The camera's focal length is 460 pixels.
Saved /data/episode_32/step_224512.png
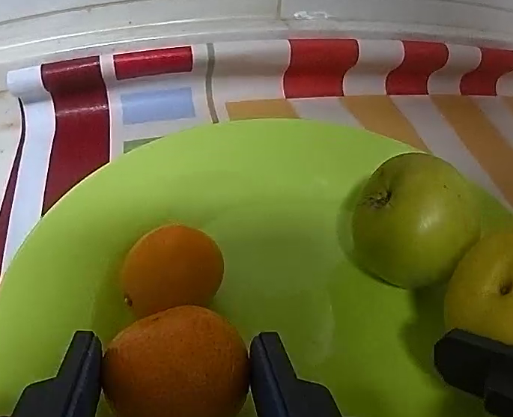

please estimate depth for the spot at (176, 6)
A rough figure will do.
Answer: 9 inches
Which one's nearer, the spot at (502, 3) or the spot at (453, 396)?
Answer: the spot at (453, 396)
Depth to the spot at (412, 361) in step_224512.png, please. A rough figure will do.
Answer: 6 inches
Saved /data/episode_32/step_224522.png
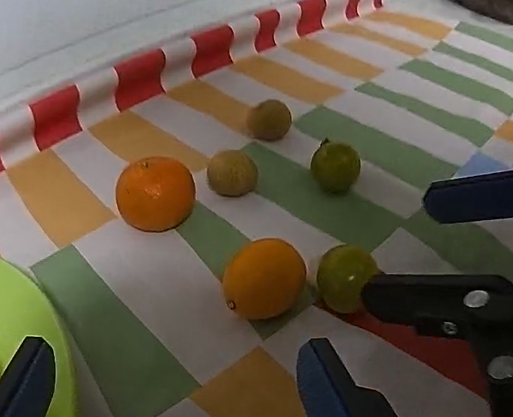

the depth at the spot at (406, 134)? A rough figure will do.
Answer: 12 inches
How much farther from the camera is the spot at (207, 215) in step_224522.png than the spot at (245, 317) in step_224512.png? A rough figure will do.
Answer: 4 inches
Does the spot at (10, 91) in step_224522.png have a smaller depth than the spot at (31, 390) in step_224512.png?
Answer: no
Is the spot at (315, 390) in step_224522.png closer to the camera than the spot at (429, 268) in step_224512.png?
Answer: yes
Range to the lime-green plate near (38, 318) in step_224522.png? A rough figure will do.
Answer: 7 inches
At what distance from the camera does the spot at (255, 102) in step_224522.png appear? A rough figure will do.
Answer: 14 inches
